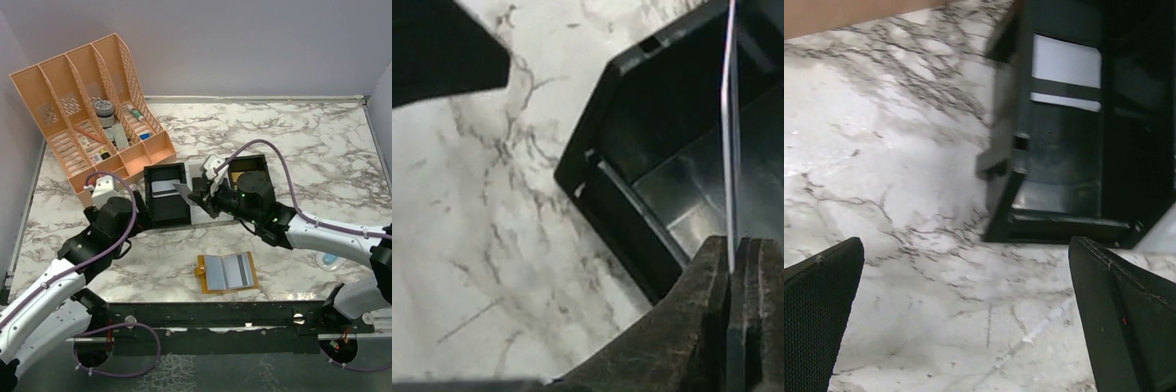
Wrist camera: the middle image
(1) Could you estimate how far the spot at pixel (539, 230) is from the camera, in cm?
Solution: 34.8 cm
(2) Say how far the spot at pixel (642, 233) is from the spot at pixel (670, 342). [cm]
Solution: 19.9 cm
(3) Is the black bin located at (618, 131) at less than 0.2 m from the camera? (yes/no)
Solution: no
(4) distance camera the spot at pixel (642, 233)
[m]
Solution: 0.289 m
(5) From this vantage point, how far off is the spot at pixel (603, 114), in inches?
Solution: 11.5 in
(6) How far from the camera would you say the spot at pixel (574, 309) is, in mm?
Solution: 329 mm
